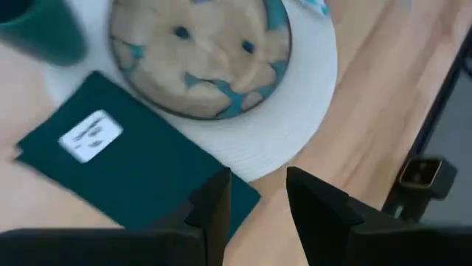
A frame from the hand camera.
### How far are the tips of the gripper jaws from the placemat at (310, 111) in m?
Approx. 0.233 meters

### How far are the tips of the gripper jaws from the white label in m?
Approx. 0.229 meters

### How far are the tips of the gripper jaws from the green napkin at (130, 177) in m?
Approx. 0.201 meters

